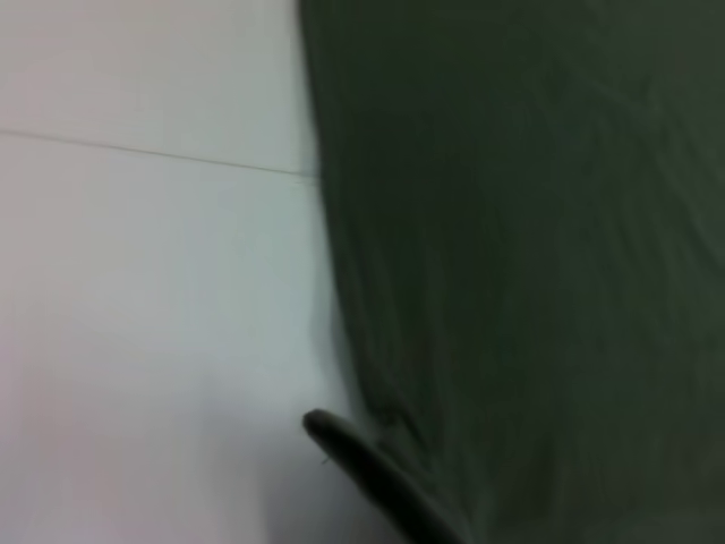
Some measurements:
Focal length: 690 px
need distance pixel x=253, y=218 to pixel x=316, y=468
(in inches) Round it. around 5 inches
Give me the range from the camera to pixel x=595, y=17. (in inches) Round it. around 22 inches
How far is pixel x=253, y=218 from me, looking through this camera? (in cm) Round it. around 35 centimeters
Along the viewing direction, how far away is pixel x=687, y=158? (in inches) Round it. around 21 inches
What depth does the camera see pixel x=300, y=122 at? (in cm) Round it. around 39 centimeters
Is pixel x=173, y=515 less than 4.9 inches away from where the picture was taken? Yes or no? no
